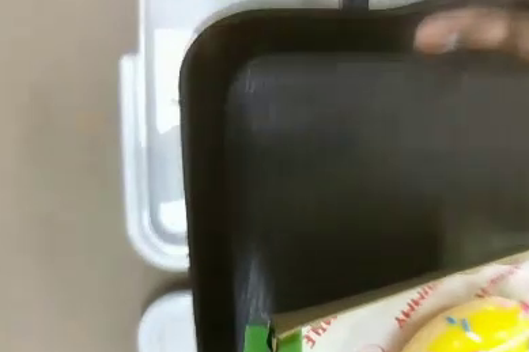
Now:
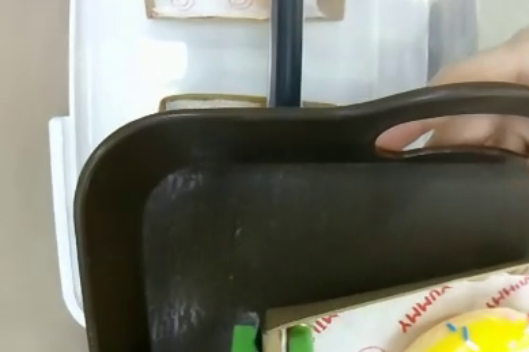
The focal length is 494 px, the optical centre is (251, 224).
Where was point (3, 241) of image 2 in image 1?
[69, 176]
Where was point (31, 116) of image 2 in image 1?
[101, 58]
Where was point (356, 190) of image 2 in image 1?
[418, 71]
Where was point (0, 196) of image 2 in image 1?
[68, 133]
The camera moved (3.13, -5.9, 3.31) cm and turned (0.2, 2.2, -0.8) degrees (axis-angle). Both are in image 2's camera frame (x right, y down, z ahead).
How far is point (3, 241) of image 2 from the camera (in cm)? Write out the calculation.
Same point in image 1: (69, 176)
Lens distortion: too large to triangulate
Depth by eye ≈ 38.5 cm
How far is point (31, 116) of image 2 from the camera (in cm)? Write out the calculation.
Same point in image 1: (101, 58)
Lens distortion: too large to triangulate
Depth by eye ≈ 36.2 cm
